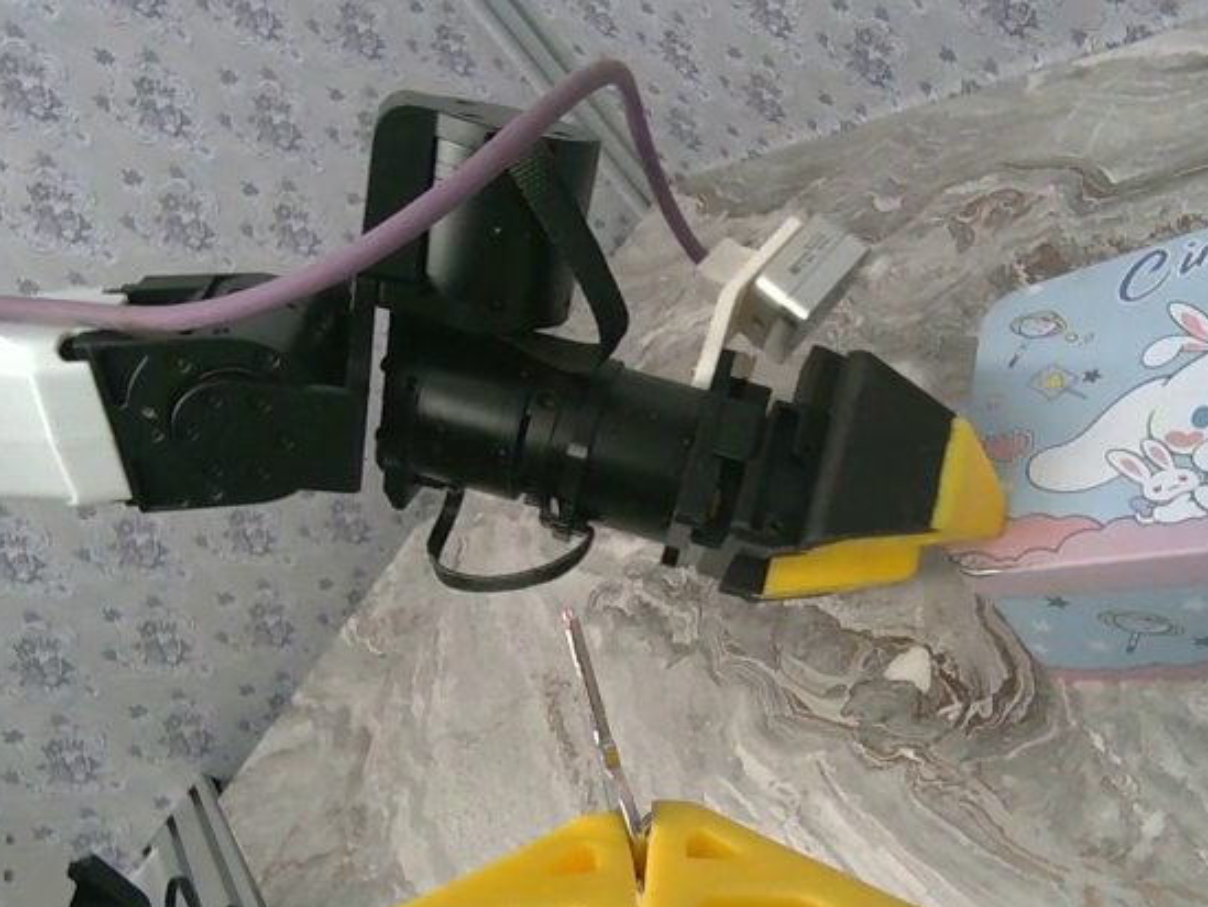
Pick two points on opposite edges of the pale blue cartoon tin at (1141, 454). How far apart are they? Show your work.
Real size ~ 14.3 cm
Opposite edges: (1141, 252), (1141, 674)
Size in pixels = 674 - 252 = 422 px
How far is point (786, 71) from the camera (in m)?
0.703
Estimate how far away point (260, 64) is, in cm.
71.0
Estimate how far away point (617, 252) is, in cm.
85.2
